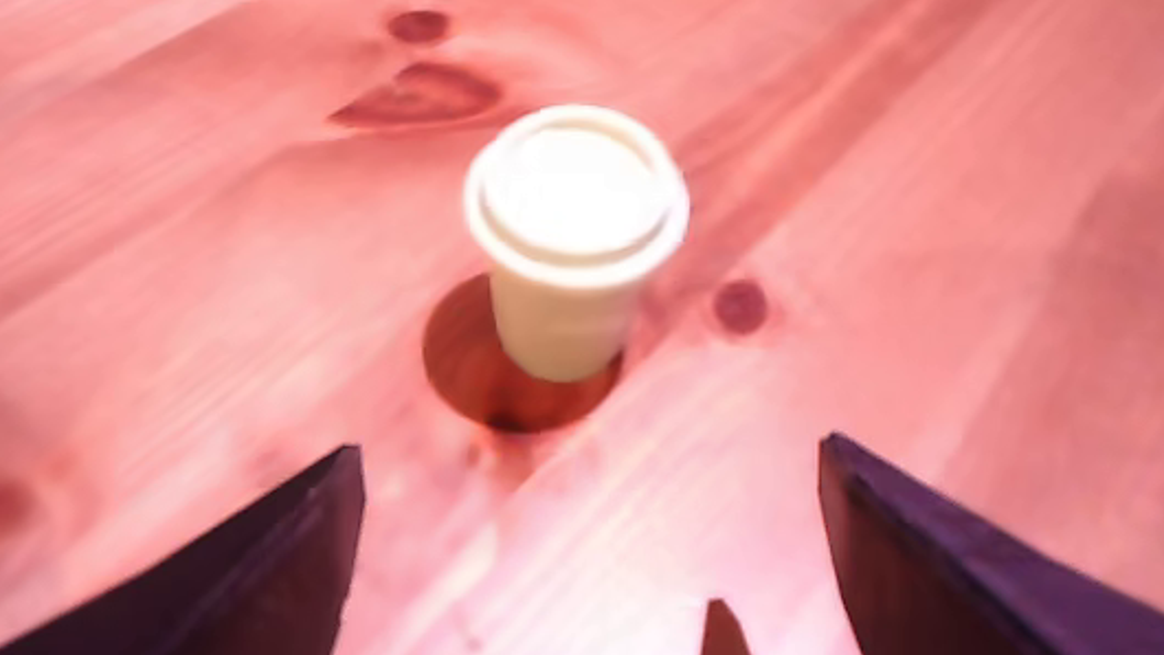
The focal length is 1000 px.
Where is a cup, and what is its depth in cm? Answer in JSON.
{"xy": [576, 207], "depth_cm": 15.7}
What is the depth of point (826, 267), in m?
0.21
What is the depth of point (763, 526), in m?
0.17
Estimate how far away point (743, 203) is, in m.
0.22
